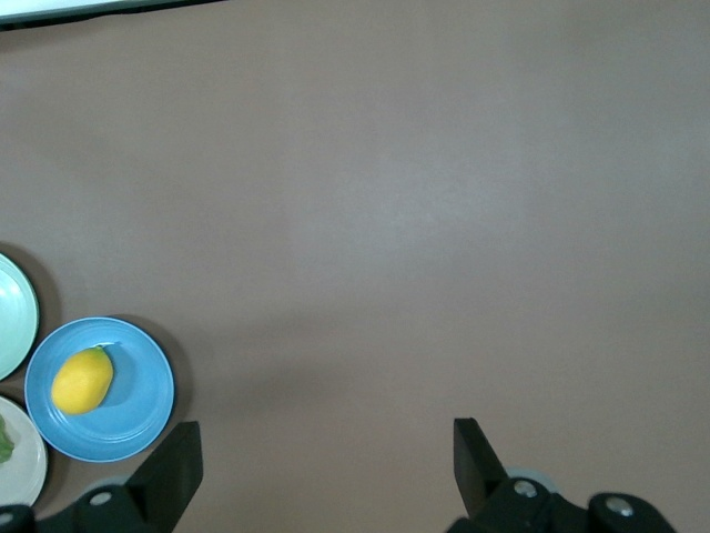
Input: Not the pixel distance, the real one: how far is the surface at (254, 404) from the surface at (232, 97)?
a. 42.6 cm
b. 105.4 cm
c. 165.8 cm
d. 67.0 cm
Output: a
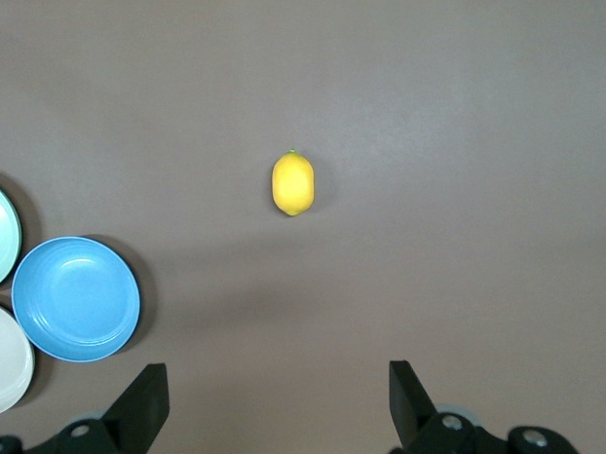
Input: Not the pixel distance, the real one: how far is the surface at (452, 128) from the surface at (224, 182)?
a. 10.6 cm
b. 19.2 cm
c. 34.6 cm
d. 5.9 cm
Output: c
